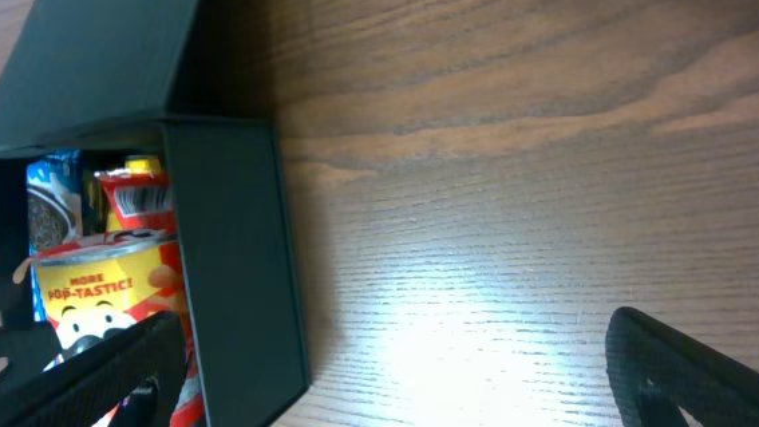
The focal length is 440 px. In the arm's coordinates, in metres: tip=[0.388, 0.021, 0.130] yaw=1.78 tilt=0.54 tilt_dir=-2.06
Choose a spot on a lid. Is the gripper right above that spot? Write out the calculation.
Lid: at (86, 80)
Spot straight below the gripper: (505, 229)
Gap right in the image ~ -0.229 m
Gap up in the image ~ 0.080 m
Image right, in the arm's axes = (cos(yaw), sin(yaw)) = (cos(1.78), sin(1.78)) = (-0.208, 0.978)
Image up, in the arm's axes = (-sin(yaw), cos(yaw)) = (-0.978, -0.208)
Move = gap right * image right + gap up * image up = -0.229 * (-0.208, 0.978) + 0.080 * (-0.978, -0.208) = (-0.031, -0.241) m
Goal = tip + move = (0.388, 0.021) + (-0.031, -0.241) = (0.357, -0.220) m
Length of the move = sqrt((-0.031)**2 + (-0.241)**2) = 0.243 m
Lined up (within 0.02 m)? 0.243 >= 0.02, so no
